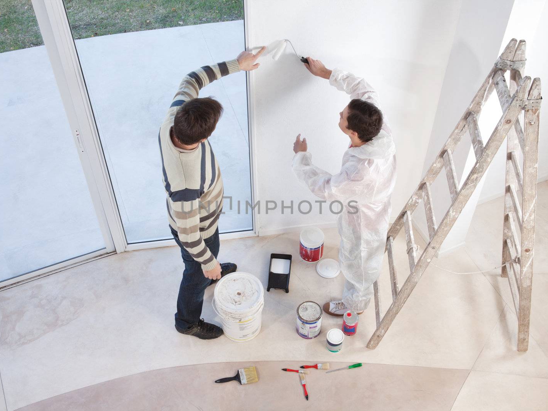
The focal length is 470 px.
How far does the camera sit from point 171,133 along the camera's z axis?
2.01 metres

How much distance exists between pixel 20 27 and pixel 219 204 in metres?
1.29

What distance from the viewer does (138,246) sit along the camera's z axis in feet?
10.8

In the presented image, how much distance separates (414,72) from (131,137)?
1.78 m

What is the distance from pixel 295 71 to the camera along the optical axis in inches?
103

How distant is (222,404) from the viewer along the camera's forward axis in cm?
251

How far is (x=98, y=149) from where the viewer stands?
275cm

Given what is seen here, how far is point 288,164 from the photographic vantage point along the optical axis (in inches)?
121

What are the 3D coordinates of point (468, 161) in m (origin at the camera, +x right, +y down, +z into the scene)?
(1.18, -0.27, 2.85)

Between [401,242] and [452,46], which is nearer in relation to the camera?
[452,46]

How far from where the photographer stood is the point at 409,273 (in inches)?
124

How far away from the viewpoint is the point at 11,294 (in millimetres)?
3030

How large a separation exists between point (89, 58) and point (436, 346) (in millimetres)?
2553

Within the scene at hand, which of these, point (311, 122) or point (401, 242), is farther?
point (401, 242)

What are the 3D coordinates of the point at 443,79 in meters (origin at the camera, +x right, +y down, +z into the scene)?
(1.05, -0.78, 2.91)

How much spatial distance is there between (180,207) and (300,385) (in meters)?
1.27

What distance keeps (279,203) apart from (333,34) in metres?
1.23

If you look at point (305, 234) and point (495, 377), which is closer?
point (495, 377)

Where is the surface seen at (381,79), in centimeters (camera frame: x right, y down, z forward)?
(64, -75, 280)

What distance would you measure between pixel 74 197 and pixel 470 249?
2.77 m

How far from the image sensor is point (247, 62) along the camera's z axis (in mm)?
2459
